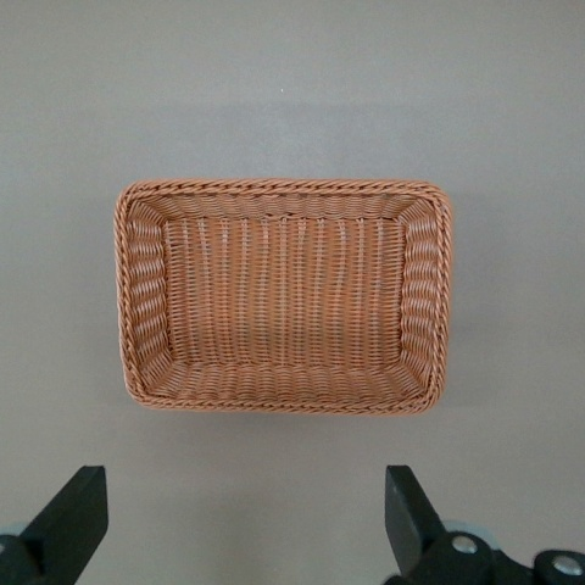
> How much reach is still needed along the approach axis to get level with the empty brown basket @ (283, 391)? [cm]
36.7
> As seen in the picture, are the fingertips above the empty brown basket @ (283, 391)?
no
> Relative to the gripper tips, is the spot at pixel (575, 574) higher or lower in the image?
lower
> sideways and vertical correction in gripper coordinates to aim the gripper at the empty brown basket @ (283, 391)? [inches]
right: 0.7, then down: 3.0
